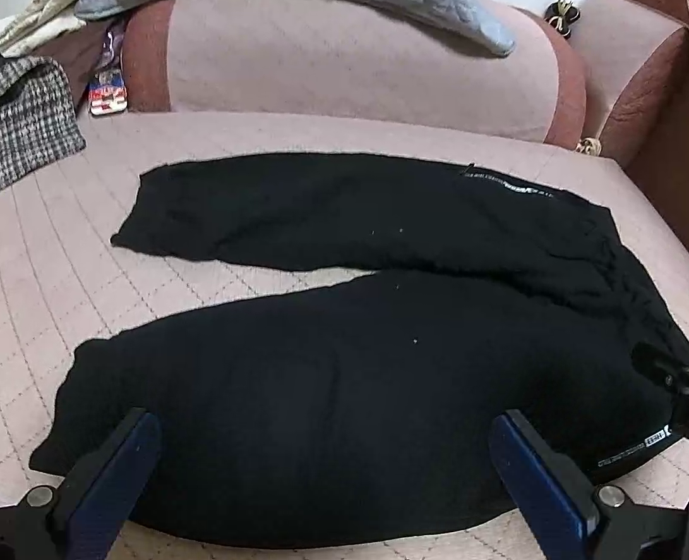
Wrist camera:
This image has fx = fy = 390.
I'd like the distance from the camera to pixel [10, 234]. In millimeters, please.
273mm

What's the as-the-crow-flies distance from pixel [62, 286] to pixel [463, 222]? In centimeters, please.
34.7cm

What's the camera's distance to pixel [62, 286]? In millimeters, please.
245mm

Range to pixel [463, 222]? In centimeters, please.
34.7cm

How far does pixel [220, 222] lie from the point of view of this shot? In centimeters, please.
29.9cm

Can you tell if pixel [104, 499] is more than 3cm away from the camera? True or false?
true

